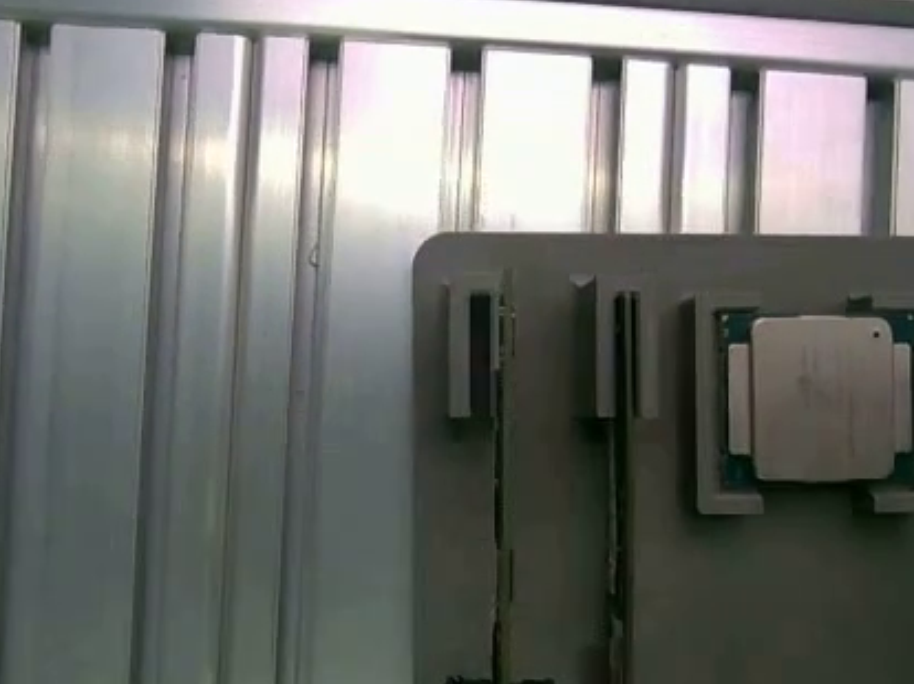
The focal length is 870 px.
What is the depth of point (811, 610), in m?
0.24
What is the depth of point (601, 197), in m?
0.24
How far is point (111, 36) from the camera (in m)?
0.24
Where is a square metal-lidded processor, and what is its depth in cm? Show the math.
Position in the image: (824, 371)
Edge pixels: (823, 316), (823, 482)
Size in the image = 482 - 316 = 166 px
Actual size ≈ 4.3 cm
Distance from the camera = focal length * actual size / size in the image = 870 * 4.3 / 166 = 22.5 cm
